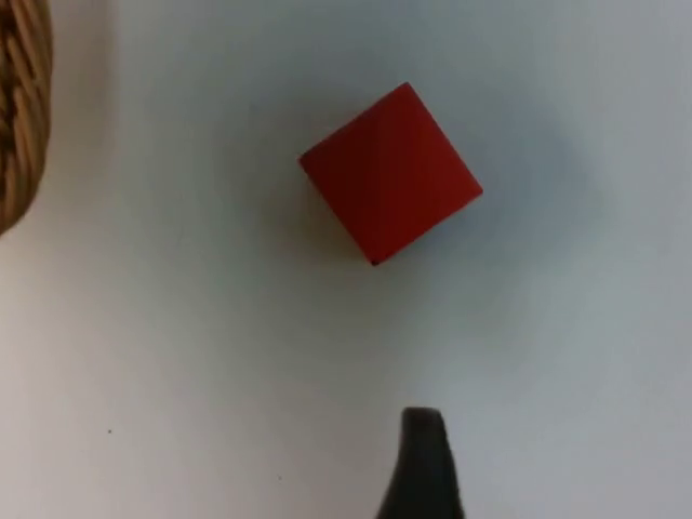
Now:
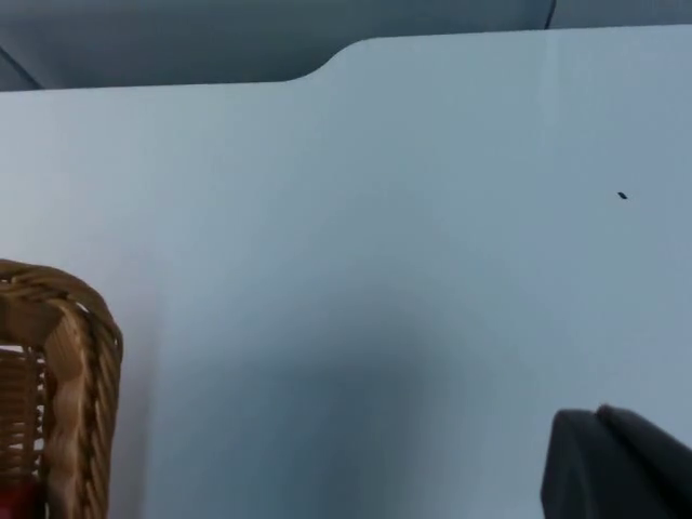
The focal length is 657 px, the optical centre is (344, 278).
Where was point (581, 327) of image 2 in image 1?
out of view
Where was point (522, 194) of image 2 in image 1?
out of view
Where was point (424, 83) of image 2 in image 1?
out of view
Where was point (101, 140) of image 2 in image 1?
out of view
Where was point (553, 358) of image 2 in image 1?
out of view
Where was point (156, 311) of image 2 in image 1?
out of view
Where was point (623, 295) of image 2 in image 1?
out of view
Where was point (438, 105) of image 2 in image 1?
out of view
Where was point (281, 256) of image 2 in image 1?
out of view
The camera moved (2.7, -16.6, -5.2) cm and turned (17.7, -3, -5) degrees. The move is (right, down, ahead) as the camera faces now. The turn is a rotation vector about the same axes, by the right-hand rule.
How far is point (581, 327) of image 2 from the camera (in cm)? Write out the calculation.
In image 1: out of view, so can't triangulate
Estimated depth ≈ 37.7 cm
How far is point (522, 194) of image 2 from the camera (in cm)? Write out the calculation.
In image 1: out of view, so can't triangulate
Estimated depth ≈ 40.3 cm
